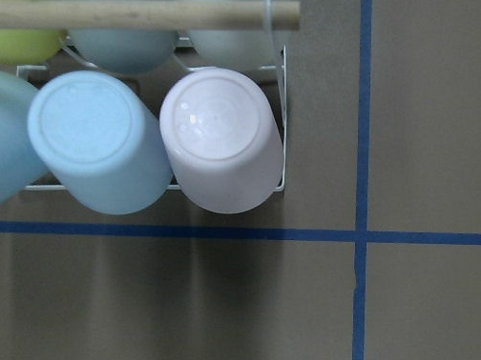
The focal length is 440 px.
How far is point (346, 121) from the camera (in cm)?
38.5
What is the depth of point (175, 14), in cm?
21.0
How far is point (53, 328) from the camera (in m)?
0.371
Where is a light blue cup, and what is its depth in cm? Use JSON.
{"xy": [95, 135], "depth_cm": 22.5}
